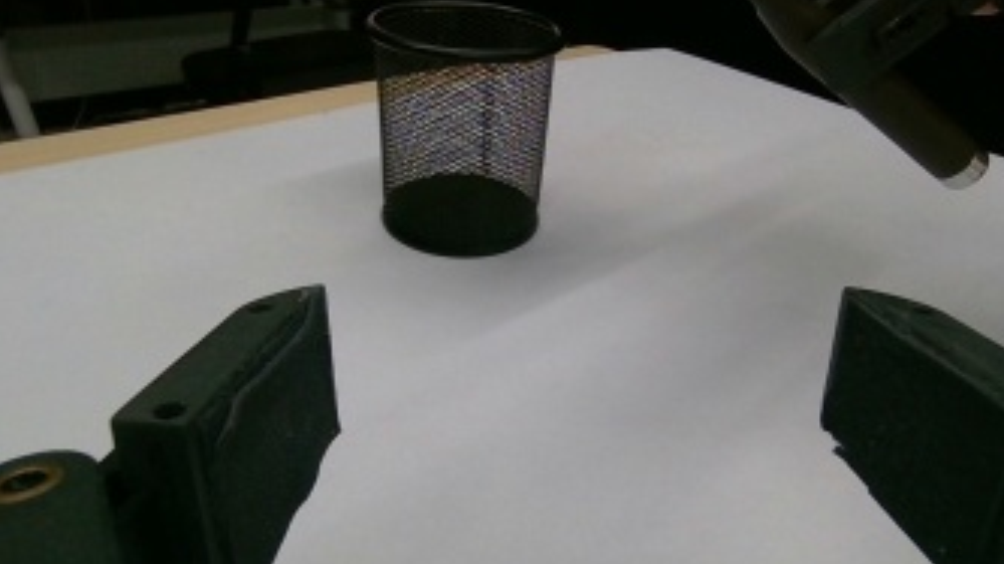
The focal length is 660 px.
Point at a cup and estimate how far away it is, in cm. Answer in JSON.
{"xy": [465, 52], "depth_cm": 26.1}
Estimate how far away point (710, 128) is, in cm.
50.5
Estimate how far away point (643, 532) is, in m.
0.207
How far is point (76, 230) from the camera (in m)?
0.310
